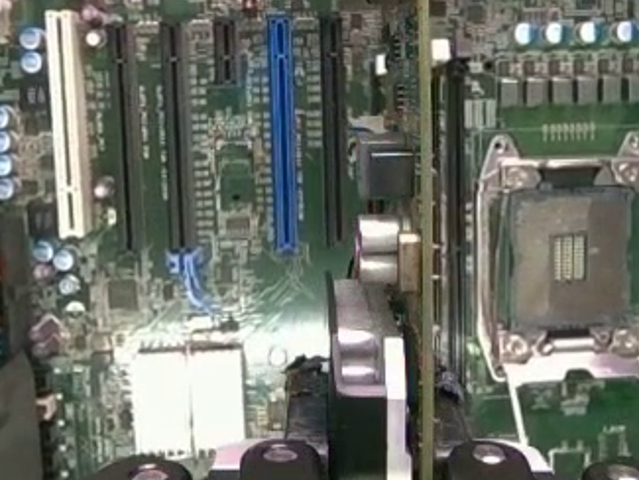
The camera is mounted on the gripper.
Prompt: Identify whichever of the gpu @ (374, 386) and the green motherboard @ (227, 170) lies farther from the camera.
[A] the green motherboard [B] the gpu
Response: [A] the green motherboard

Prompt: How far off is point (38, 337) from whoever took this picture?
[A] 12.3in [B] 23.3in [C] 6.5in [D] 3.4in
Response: [A] 12.3in

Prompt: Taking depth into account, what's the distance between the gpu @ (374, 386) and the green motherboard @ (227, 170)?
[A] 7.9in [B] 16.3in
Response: [A] 7.9in

